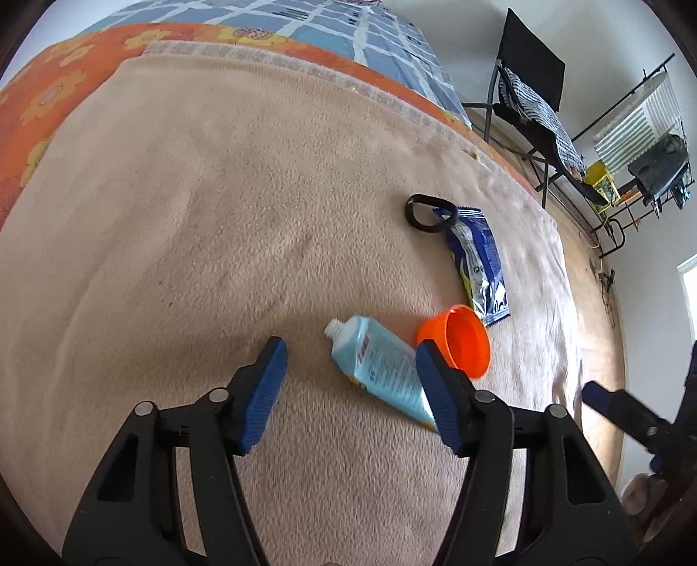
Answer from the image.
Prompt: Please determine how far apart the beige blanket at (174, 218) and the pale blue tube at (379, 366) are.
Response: Around 132 millimetres

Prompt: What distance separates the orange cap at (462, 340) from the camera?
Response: Around 157 millimetres

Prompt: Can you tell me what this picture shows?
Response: A black gripper with blue fingertips is open over a beige blanket holding a few small items, with a black chair and a rack of hanging cloths in the background.

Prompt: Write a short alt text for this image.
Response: Gripper fingers reach toward small objects on a beige blanket in a room.

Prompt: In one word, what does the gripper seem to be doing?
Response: Grasping

